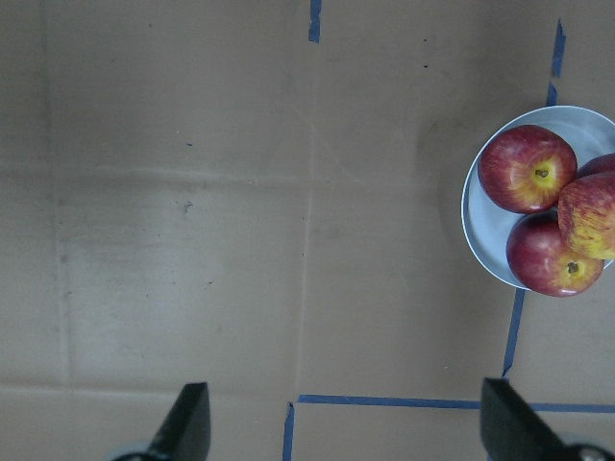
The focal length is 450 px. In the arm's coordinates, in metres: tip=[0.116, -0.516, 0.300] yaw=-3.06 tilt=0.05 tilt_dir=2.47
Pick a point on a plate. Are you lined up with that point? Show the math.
Plate: pixel (480, 230)
Going straight down, the gripper lands at: (312, 248)
Error right in the picture ≈ 0.171 m
Error up in the picture ≈ 0.015 m
Picture right, in the arm's axes = (cos(yaw), sin(yaw)) = (cos(-3.06), sin(-3.06)) = (-0.997, -0.082)
Picture up, in the arm's axes = (-sin(yaw), cos(yaw)) = (0.082, -0.997)
Move = error right × picture right + error up × picture up = 0.171 × (-0.997, -0.082) + 0.015 × (0.082, -0.997) = (-0.169, -0.029) m
Target = tip + move = (0.116, -0.516) + (-0.169, -0.029) = (-0.053, -0.545) m
Length of the move = √((-0.169)² + (-0.029)²) = 0.171 m
Lined up (within 0.02 m)? 0.171 ≥ 0.02, so no
